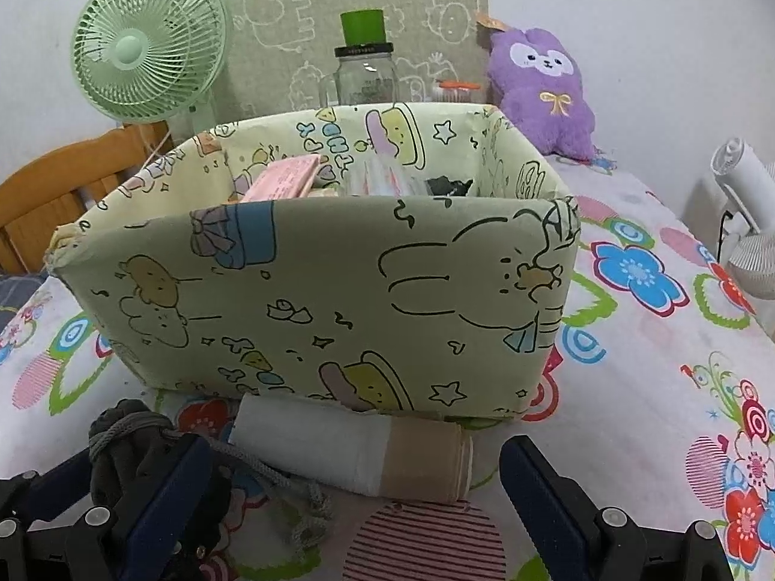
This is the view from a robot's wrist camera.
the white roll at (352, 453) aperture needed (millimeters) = 31
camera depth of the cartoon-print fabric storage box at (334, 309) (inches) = 4.5
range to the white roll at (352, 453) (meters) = 0.134
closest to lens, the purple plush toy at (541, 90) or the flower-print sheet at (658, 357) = flower-print sheet
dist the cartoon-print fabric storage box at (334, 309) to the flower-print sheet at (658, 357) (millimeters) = 180
